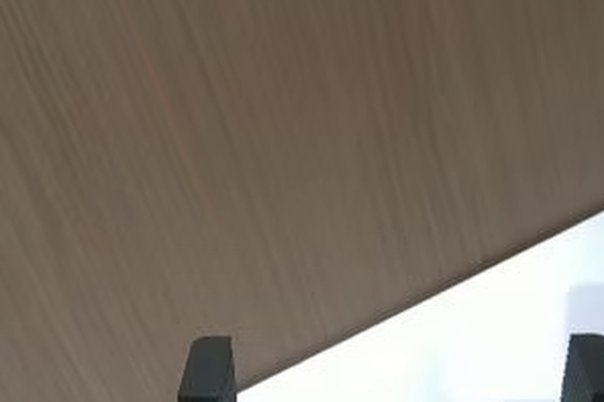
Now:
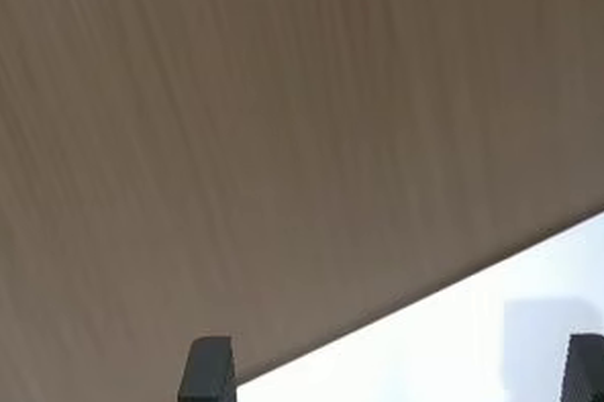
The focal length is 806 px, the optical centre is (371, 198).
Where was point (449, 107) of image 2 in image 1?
[488, 83]
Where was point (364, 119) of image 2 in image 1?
[401, 99]
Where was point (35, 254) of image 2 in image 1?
[82, 245]
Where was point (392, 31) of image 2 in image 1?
[426, 9]
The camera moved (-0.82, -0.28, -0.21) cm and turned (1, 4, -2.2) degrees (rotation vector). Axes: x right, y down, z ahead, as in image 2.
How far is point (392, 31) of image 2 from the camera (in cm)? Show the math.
Same point in image 1: (426, 9)
Lens distortion: small
Corrected for the turn = (426, 9) rotated by (-1, -4, 2.2) degrees = (376, 25)
Parallax in x = 376 − 392 = -16 px
Pixels from centre = 376 − 371 = 5 px
Depth = (focal length × move right − pixels from centre × move ahead) / parallax = (806 × (-0.82) − 5 × (-0.21)) / (-16) = (-660.92 − (-1.05)) / (-16) = -659.87 / (-16) = 41.2 cm
